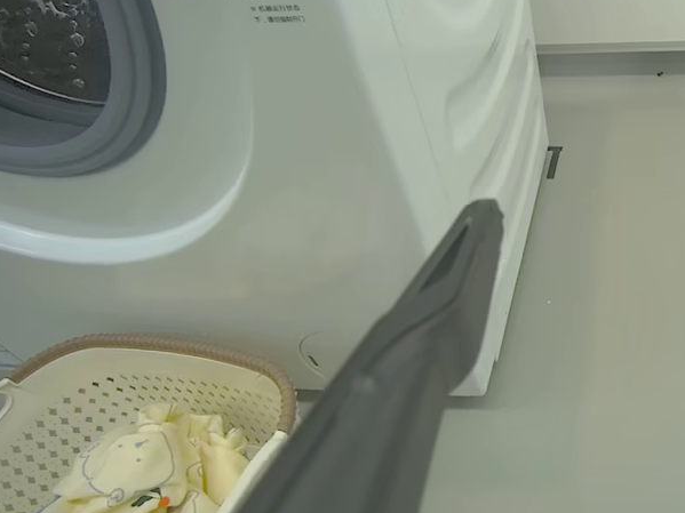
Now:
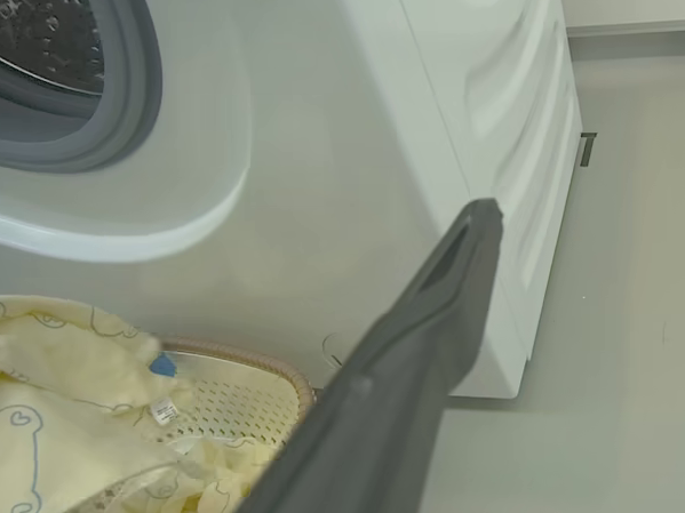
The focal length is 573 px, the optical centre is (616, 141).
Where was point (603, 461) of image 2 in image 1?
[564, 453]
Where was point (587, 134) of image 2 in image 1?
[553, 147]
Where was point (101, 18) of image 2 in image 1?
[114, 36]
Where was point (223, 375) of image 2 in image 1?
[202, 374]
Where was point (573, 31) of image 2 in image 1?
[542, 49]
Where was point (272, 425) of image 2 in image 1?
[254, 423]
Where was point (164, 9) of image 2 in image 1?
[175, 30]
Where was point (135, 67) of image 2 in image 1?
[142, 81]
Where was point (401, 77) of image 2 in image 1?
[393, 96]
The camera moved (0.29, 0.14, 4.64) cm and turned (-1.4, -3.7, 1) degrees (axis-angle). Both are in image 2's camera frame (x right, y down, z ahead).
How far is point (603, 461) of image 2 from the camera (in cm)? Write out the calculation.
In image 1: (564, 453)
Lens distortion: small
Corrected for the turn = (564, 453) rotated by (1.4, 3.7, -1) degrees = (607, 435)
Disparity in y = 435 − 461 = -26 px
Pixels from centre = 435 − 141 = 294 px
Depth = (focal length × move down − pixels from centre × move ahead) / disparity = (573 × 0.14 − 294 × 4.64) / (-26) = (80.22 − 1364.16) / (-26) = -1283.94 / (-26) = 49.4 cm
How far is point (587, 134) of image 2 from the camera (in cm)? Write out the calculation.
In image 1: (553, 147)
Lens distortion: small
Corrected for the turn = (553, 147) rotated by (1.4, 3.7, -1) degrees = (590, 134)
Disparity in x = 590 − 587 = 3 px, too small to triangulate
Estimated depth ≈ 86.6 cm
